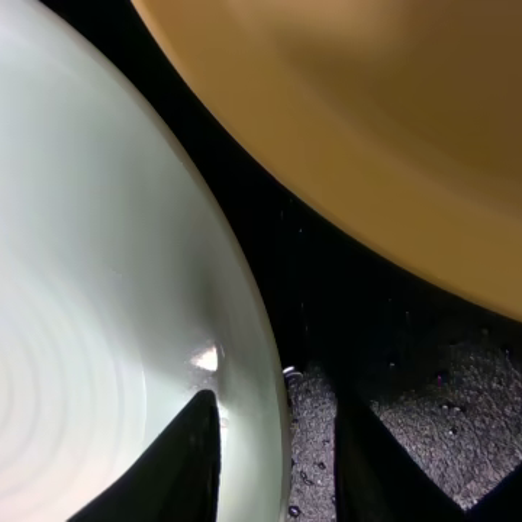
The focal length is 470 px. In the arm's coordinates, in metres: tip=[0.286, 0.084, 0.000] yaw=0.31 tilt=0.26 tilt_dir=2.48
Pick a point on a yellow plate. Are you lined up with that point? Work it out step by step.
Yellow plate: pixel (502, 132)
Spot straight below the gripper: (273, 419)
Gap right in the picture ≈ 0.037 m
Gap up in the picture ≈ 0.059 m
Picture right, in the arm's axes = (cos(yaw), sin(yaw)) = (cos(0.31), sin(0.31)) = (0.952, 0.305)
Picture up, in the arm's axes = (-sin(yaw), cos(yaw)) = (-0.305, 0.952)
Move = gap right · picture right + gap up · picture up = 0.037 · (0.952, 0.305) + 0.059 · (-0.305, 0.952) = (0.017, 0.067) m
New position = tip + move = (0.286, 0.084) + (0.017, 0.067) = (0.303, 0.151) m
Length of the move = √(0.017² + 0.067²) = 0.069 m
Lined up (within 0.02 m)? 0.069 ≥ 0.02, so no
